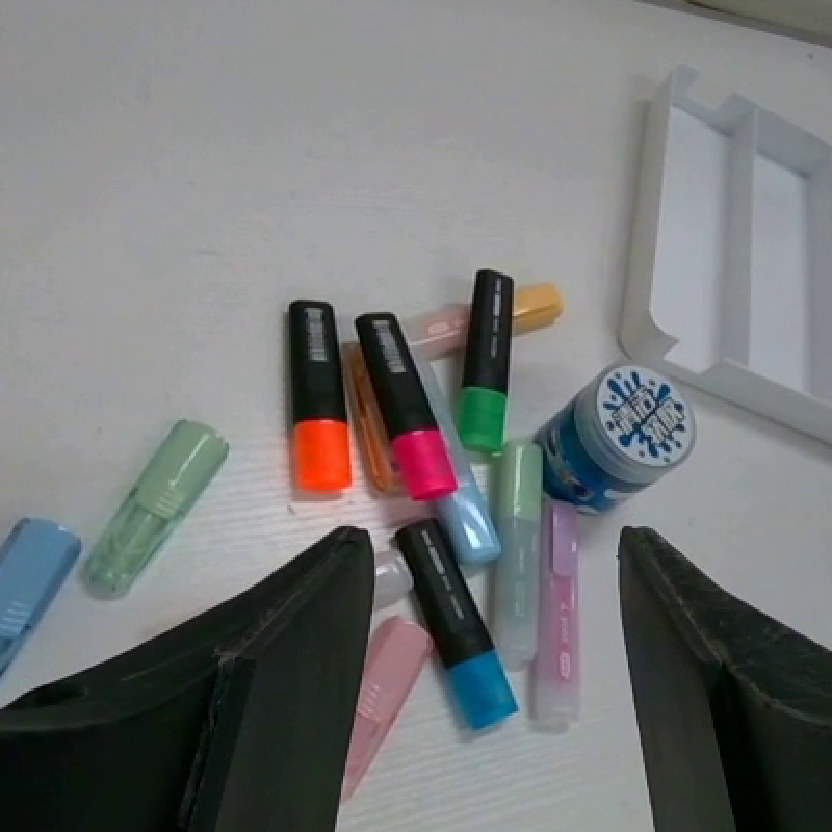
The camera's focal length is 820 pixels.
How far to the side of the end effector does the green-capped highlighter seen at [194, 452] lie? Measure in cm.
Close to 14.5 centimeters to the left.

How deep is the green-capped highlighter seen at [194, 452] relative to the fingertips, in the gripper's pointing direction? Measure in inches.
Something like 6.0 inches.

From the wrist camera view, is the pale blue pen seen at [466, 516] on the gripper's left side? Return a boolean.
true

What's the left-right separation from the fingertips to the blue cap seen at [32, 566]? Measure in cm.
Roughly 19.3 centimeters to the left for the blue cap seen at [32, 566].

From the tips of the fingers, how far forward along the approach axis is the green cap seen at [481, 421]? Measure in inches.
The green cap seen at [481, 421] is 8.2 inches ahead.

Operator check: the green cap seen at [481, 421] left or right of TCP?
My answer: left.

